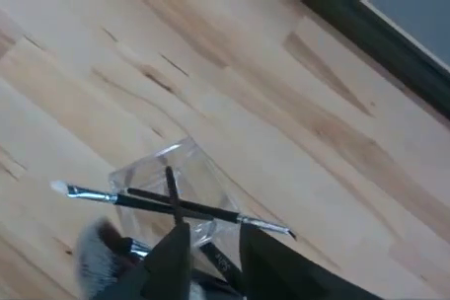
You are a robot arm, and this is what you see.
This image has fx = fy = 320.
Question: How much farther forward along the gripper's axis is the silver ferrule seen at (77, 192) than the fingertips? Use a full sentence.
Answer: In the pointing direction, the distance still to close between the jaws and the silver ferrule seen at (77, 192) is 14.1 centimeters.

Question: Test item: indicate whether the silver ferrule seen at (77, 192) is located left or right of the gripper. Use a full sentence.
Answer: Relative to the end effector, the silver ferrule seen at (77, 192) falls on the left.

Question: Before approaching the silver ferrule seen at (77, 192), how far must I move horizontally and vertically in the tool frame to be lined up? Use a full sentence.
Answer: It's 9.7 centimeters to the left and 4.6 centimeters down in the gripper's frame.

